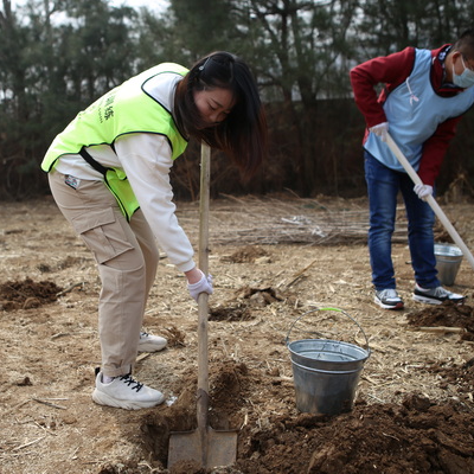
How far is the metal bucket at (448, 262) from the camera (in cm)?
422.7
